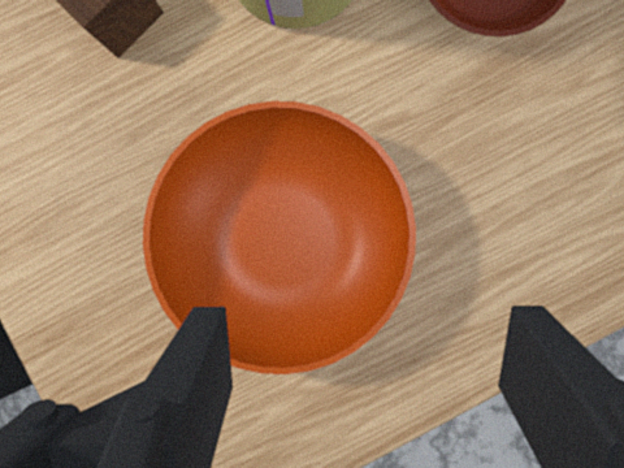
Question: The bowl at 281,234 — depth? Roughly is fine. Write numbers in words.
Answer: two hundred thirty-eight millimetres

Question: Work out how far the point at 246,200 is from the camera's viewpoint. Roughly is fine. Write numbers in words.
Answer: two hundred thirty-nine millimetres

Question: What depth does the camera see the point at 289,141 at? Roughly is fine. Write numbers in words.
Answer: two hundred twenty-nine millimetres

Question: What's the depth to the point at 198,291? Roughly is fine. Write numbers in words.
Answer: two hundred twenty-seven millimetres

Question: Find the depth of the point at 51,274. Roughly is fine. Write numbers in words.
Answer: two hundred forty-seven millimetres

